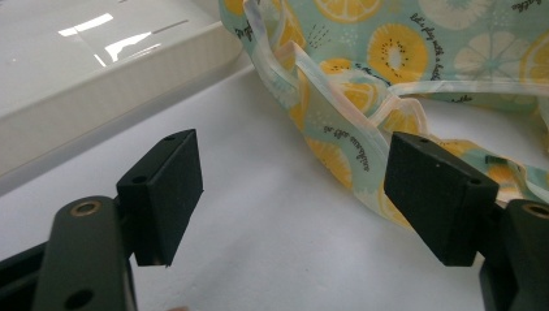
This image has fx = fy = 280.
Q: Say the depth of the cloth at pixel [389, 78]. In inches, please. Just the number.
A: 8.4
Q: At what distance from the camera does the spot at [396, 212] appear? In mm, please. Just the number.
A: 157
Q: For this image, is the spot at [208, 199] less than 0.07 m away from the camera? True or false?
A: false
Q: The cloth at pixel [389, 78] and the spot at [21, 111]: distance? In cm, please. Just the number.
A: 23.5
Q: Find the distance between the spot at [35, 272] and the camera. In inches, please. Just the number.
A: 2.5
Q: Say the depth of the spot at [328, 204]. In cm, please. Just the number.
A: 16.7
